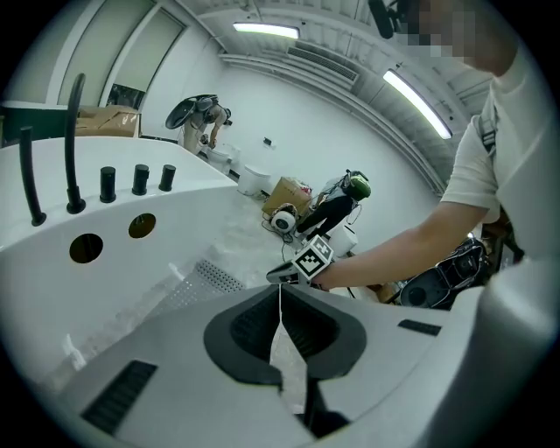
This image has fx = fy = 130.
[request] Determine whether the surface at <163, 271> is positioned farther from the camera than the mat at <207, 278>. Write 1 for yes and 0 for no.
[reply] 0
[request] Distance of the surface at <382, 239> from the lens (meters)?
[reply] That's 2.673 meters.
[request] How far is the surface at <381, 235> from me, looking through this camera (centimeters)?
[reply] Somewhere near 266.1 centimeters.
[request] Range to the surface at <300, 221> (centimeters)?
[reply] Approximately 201.4 centimeters.
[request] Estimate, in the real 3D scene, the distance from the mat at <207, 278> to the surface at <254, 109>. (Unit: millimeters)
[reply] They're about 3234 millimeters apart.
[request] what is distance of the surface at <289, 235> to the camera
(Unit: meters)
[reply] The surface at <289, 235> sits about 1.961 meters away.
